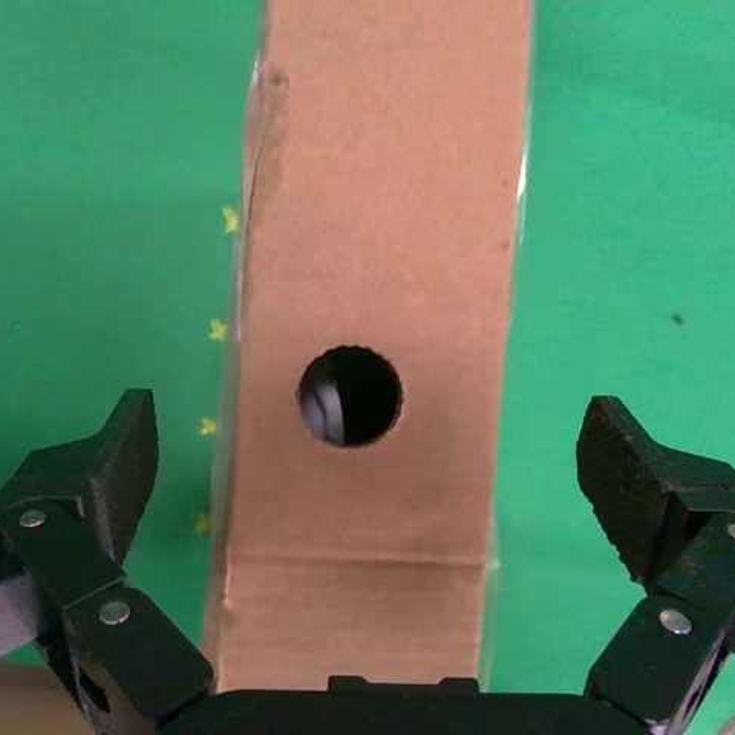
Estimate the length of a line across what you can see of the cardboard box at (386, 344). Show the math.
Physical size ≈ 5.2 cm
Edge pixels: (238, 332), (503, 355)
Size in the image = √((503 − 238)² + (355 − 332)²) = 266 px
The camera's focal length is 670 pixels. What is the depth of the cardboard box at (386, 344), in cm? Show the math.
Depth = focal length × physical size ÷ size in the image = 670 × 5.2 ÷ 266 = 13.1 cm
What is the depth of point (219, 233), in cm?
38.4
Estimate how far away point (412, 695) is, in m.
0.071
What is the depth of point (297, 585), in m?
0.131
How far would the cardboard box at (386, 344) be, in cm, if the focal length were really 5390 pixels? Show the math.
Depth = focal length × physical size ÷ size in the image = 5390 × 5.2 ÷ 266 = 105.4 cm
